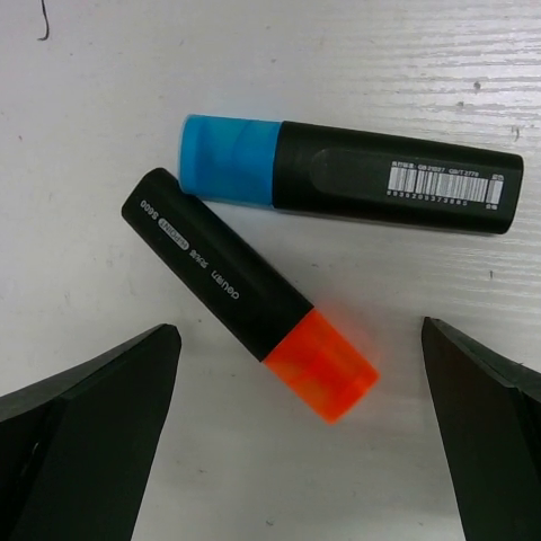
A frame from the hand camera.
how wide the marker at (262,309) is (centimeters)?
Answer: Approximately 2.5cm
Could you tell me how long the marker at (262,309) is in the real world (centimeters)?
Answer: Approximately 10.4cm
How far does the camera sit from the marker at (262,309) (centimeters)?
Answer: Approximately 14.6cm
Please tell me the depth of the blue cap at (227,152) as seen from the camera. (in centimeters)
Answer: Approximately 13.7cm
what's the real distance the blue cap at (227,152) to the marker at (262,309)
(in centimeters)
Answer: Approximately 5.1cm
